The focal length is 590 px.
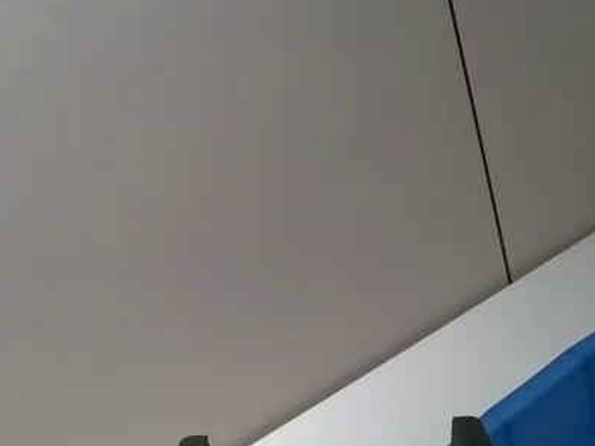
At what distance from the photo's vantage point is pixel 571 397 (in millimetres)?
360

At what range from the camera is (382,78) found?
490 millimetres

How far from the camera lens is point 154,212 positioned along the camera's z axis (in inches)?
17.02

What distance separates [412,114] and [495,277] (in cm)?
19.3

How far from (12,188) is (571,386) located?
0.378 m

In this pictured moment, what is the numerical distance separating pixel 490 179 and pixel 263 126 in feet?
0.773

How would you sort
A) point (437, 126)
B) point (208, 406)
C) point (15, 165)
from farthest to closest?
1. point (437, 126)
2. point (208, 406)
3. point (15, 165)

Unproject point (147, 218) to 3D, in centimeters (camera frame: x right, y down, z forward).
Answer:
(-10.8, -0.3, 43.1)

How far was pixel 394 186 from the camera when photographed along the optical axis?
1.692 ft

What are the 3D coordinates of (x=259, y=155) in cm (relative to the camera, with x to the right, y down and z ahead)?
(-2.9, -5.1, 45.8)

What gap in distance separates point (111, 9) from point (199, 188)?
13.3 cm

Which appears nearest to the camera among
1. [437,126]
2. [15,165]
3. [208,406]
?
[15,165]

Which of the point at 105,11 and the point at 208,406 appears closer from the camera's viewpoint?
the point at 105,11

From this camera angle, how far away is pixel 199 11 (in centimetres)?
41.9

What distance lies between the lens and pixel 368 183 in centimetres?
50.4

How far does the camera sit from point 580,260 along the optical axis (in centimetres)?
58.0

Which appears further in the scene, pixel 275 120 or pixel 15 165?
pixel 275 120

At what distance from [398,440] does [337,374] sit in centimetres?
9.8

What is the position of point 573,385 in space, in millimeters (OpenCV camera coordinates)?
(172, 101, 359)

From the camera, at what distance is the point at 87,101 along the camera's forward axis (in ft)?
1.310

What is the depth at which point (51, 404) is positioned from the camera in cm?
42.5

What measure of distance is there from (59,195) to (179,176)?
0.083 meters
